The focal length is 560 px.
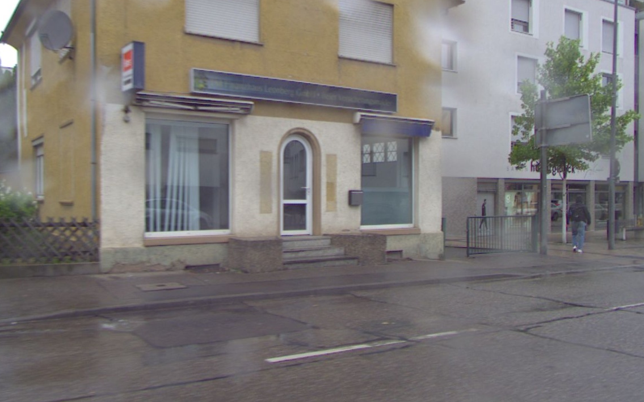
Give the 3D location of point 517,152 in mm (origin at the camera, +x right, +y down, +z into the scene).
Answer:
(8204, -1992, 25082)

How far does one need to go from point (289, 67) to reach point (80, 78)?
4438 millimetres

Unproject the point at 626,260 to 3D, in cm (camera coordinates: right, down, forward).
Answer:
(778, 148, 1569)

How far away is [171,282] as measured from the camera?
356 inches

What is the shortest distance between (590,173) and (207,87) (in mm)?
29692

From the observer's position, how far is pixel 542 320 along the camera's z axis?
764 cm

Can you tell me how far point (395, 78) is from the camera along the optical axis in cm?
1430

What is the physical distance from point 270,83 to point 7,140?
19.0m

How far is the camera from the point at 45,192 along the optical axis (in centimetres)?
1349

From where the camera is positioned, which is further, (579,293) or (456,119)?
(456,119)

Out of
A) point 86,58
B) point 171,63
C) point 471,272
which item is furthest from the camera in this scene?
point 471,272

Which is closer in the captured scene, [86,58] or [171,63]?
[86,58]

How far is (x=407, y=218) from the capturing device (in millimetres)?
14943

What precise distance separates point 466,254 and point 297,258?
20.3ft

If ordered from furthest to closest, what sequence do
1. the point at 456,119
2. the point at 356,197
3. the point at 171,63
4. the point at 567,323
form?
1. the point at 456,119
2. the point at 356,197
3. the point at 171,63
4. the point at 567,323

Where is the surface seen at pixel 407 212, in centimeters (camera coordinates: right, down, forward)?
(215, 28, 1489)

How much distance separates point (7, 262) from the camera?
9.13 metres

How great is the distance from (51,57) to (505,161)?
23366 millimetres

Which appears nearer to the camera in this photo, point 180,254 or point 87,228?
point 87,228

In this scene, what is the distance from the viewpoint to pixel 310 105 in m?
12.7

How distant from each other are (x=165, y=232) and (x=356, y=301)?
4.50 metres

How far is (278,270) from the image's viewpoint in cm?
1078

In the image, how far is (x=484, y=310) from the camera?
8357 mm
